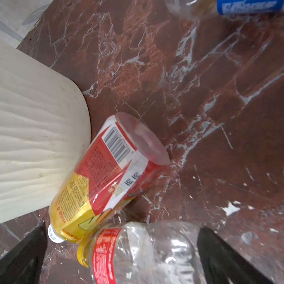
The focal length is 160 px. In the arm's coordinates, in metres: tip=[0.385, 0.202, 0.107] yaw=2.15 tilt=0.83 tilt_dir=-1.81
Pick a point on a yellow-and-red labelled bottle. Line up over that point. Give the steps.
Yellow-and-red labelled bottle: pixel (107, 172)
Going straight down, the gripper lands at: (171, 200)
Offset right in the image ≈ -0.031 m
Offset up in the image ≈ 0.031 m
Image right, in the arm's axes = (cos(yaw), sin(yaw)) = (cos(2.15), sin(2.15)) = (-0.547, 0.837)
Image up, in the arm's axes = (-sin(yaw), cos(yaw)) = (-0.837, -0.547)
Move = offset right · image right + offset up · image up = -0.031 · (-0.547, 0.837) + 0.031 · (-0.837, -0.547) = (-0.009, -0.043) m
Goal = tip + move = (0.385, 0.202) + (-0.009, -0.043) = (0.376, 0.159) m
Distance to move = √((-0.009)² + (-0.043)²) = 0.044 m
Lined up to begin with (within 0.02 m)? 0.044 ≥ 0.02, so no
